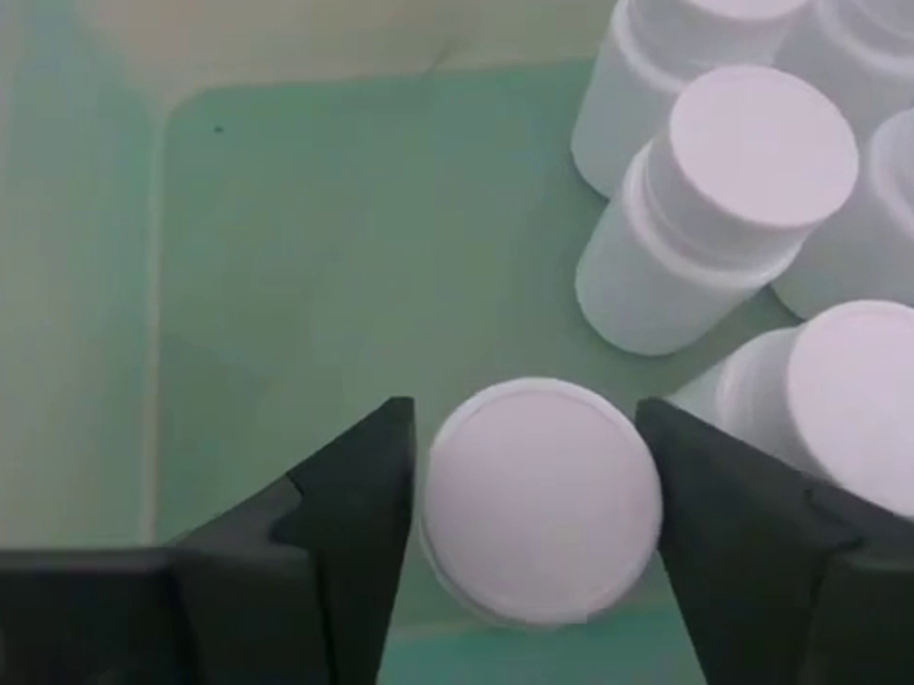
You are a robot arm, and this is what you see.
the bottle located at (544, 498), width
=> Just about 3.5 cm.
